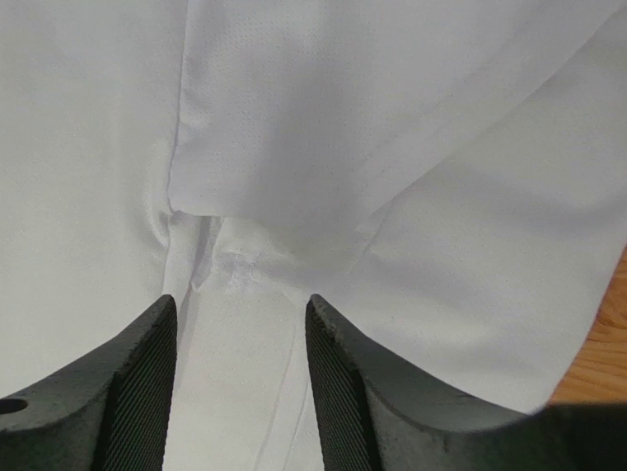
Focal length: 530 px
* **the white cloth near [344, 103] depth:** 184 millimetres
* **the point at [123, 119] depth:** 185 millimetres
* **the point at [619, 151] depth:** 190 millimetres
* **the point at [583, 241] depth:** 201 millimetres
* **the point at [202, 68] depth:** 179 millimetres
